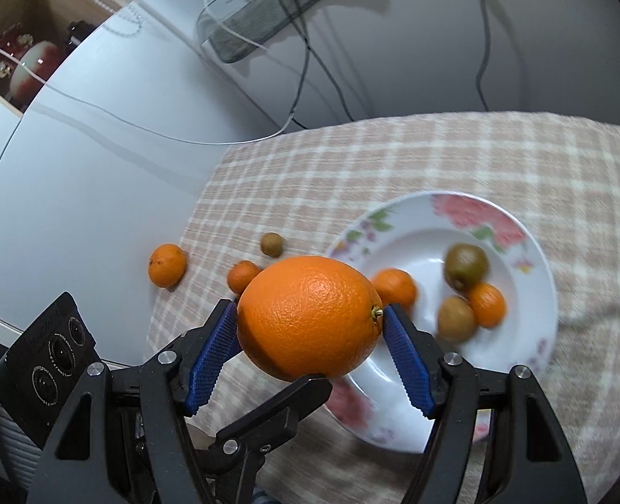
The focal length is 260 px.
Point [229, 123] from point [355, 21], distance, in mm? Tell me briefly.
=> Estimated: 335 millimeters.
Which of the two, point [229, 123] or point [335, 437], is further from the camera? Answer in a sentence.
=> Point [229, 123] is the farther one.
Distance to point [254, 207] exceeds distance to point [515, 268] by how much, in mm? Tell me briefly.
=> 218 millimeters, approximately.
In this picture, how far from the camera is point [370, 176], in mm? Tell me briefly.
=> About 259 millimeters from the camera.
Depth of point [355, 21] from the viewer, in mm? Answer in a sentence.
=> Its depth is about 266 millimeters.
